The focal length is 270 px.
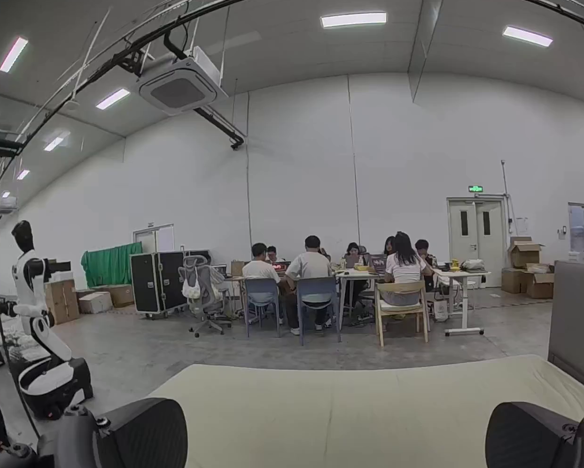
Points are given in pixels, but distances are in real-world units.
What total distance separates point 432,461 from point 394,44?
6539mm

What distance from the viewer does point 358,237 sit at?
5796mm

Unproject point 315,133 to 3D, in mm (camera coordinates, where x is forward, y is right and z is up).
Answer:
(6165, 492, 2406)

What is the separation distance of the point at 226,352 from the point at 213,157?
537.7 cm

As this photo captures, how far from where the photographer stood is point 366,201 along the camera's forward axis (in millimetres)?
5785

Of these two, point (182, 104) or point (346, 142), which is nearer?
point (182, 104)

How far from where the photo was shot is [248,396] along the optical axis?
102.2cm

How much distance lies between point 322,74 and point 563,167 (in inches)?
265.94

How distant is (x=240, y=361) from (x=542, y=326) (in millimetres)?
3815

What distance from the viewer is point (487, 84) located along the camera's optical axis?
197.88 inches

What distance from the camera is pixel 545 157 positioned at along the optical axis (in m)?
4.567

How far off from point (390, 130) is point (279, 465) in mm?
6423

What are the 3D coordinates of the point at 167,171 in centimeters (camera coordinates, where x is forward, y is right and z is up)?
(728.5, -364.2, 186.5)

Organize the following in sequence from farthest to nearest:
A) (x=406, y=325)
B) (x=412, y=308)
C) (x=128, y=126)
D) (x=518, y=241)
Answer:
(x=128, y=126)
(x=518, y=241)
(x=406, y=325)
(x=412, y=308)

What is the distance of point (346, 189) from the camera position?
5914mm

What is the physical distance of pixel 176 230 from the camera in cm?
710.7

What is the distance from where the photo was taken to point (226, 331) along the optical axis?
3.816m

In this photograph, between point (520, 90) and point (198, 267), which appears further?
point (520, 90)

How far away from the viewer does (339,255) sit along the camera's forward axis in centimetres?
588.7

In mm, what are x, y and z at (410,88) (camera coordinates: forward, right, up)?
(5543, 2691, 3682)

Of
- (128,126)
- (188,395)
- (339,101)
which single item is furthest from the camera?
(128,126)

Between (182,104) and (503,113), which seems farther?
(503,113)

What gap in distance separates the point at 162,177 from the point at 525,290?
31.607ft
